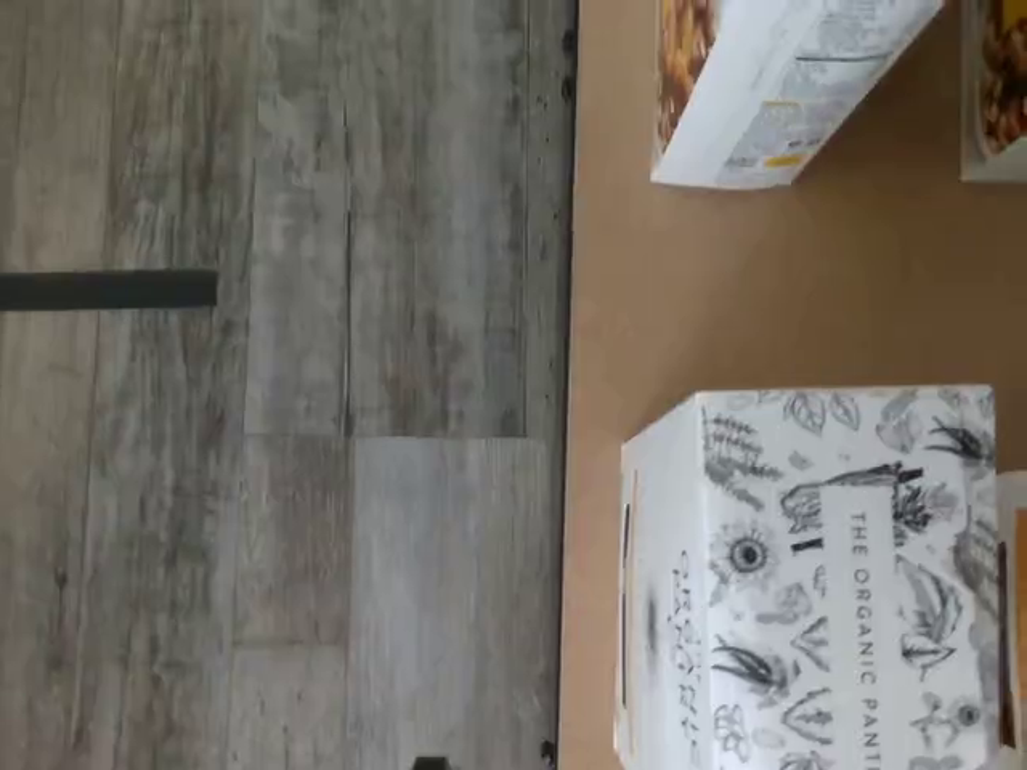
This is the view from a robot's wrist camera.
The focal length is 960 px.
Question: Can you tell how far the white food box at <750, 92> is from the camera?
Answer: The photo places the white food box at <750, 92> at a depth of 30.5cm.

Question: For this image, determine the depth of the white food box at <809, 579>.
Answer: From the viewpoint of this photo, the white food box at <809, 579> is 20.2cm away.

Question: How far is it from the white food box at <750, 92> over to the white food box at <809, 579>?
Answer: Measured point to point, the white food box at <750, 92> and the white food box at <809, 579> are 16.9cm apart.

